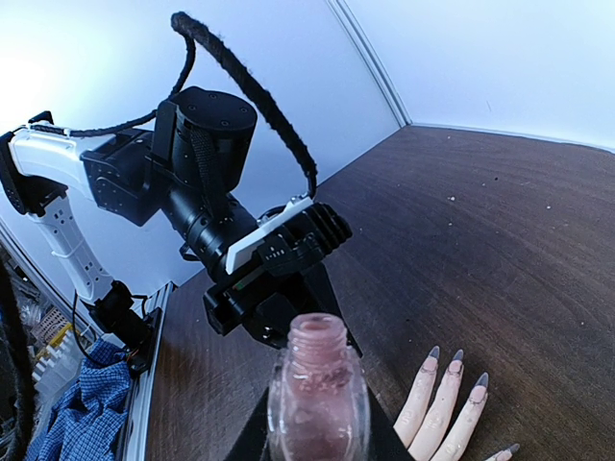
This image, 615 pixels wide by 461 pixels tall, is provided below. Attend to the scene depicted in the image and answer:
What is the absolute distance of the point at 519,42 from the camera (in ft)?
1.147

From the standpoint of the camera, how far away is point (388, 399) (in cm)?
24.0

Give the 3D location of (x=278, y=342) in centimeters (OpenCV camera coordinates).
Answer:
(-2.5, 8.4, 23.1)

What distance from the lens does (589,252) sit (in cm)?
22.2

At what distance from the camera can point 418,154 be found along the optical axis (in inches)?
22.91

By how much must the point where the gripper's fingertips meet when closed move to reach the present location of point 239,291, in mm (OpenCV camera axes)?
(-48, -14, 112)

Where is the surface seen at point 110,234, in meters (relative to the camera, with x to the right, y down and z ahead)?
(-0.482, 0.015, 0.677)

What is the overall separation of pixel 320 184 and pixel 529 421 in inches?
24.54

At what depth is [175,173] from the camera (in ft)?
0.744

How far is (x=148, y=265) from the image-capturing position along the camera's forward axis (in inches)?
28.88

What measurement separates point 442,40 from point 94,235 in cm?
85.4

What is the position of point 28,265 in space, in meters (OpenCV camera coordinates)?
(-0.731, 0.095, 0.615)

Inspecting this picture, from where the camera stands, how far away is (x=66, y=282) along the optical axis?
67.8 cm

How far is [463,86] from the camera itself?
0.524m

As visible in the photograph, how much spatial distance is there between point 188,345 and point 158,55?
1.937 feet

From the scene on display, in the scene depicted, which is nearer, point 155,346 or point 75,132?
point 75,132

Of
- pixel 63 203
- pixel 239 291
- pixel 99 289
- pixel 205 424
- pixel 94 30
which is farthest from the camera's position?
pixel 94 30

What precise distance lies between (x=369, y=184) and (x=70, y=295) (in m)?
0.793

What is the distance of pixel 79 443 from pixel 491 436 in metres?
0.505

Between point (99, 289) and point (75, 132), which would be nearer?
point (75, 132)

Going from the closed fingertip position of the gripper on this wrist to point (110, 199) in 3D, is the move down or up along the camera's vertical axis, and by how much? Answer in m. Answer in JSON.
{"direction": "up", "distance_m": 0.080}

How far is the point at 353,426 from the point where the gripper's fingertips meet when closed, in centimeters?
2.7

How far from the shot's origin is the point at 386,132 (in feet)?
2.622

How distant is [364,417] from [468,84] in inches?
23.64

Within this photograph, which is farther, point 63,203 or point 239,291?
point 63,203

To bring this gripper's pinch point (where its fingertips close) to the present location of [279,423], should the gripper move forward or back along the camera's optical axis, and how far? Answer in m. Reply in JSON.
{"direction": "back", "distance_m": 0.023}

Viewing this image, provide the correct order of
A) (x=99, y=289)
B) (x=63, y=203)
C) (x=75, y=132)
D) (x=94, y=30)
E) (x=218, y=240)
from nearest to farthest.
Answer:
(x=218, y=240)
(x=75, y=132)
(x=63, y=203)
(x=99, y=289)
(x=94, y=30)
